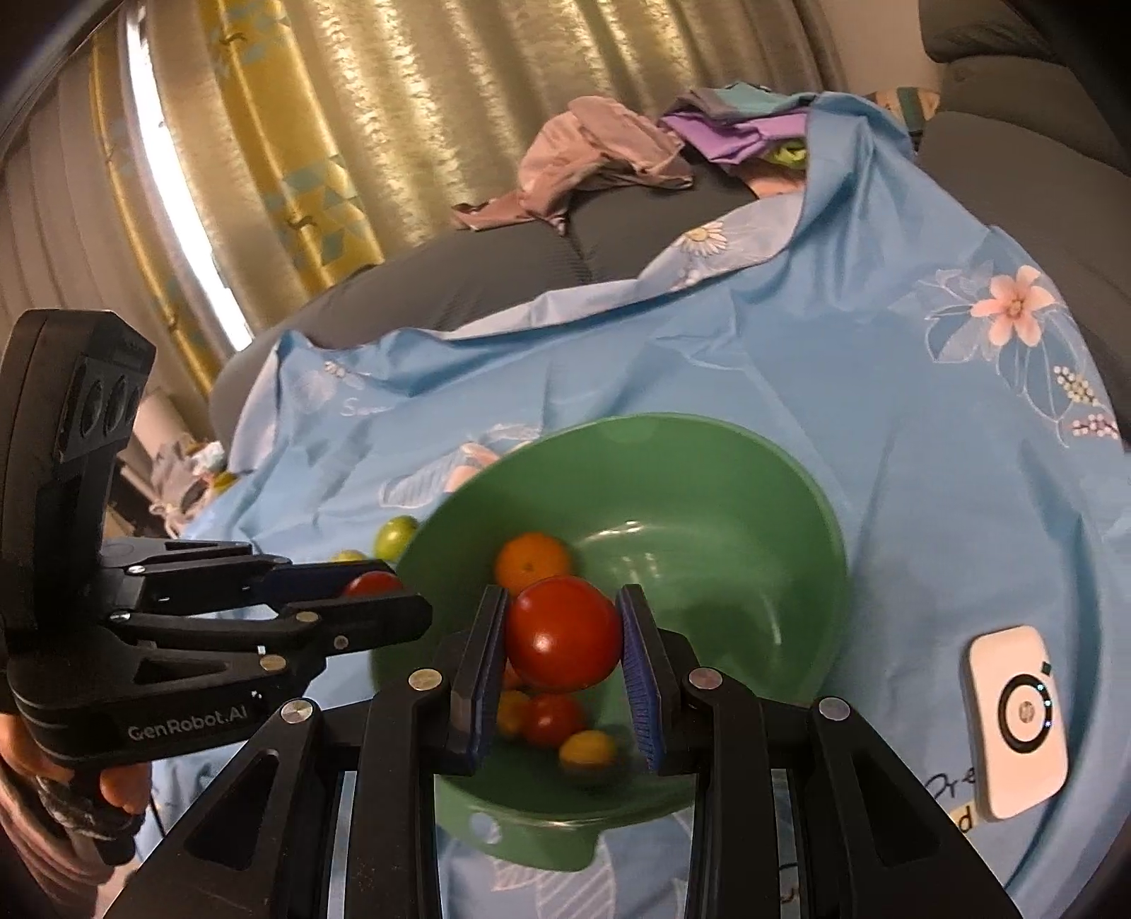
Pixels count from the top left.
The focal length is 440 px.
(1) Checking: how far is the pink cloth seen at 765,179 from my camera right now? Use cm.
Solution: 46.0 centimeters
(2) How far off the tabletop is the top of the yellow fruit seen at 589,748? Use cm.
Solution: 2.2 centimeters
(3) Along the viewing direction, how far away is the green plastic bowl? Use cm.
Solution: 22.1 centimeters
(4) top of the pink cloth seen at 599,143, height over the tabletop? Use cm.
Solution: 30.1 centimeters
